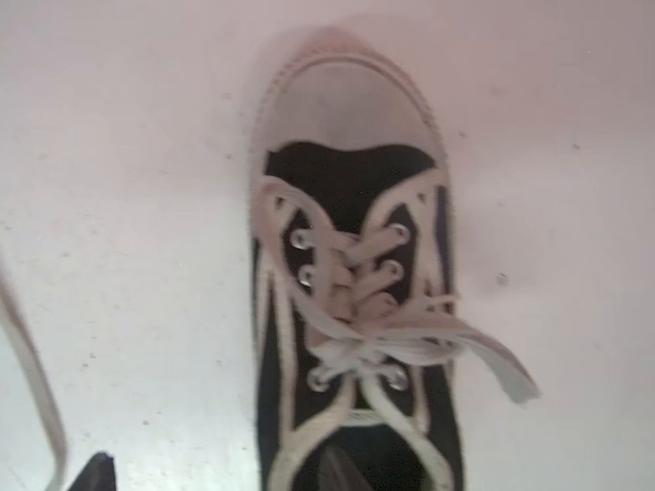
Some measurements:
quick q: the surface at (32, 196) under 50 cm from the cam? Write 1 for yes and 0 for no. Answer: 1
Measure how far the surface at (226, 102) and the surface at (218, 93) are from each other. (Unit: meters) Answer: 0.007 m
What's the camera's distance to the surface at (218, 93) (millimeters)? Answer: 234 mm
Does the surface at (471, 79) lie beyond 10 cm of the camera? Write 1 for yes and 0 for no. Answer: 1
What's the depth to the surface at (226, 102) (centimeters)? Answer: 23.5 cm
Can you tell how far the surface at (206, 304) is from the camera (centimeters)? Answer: 23.6 cm
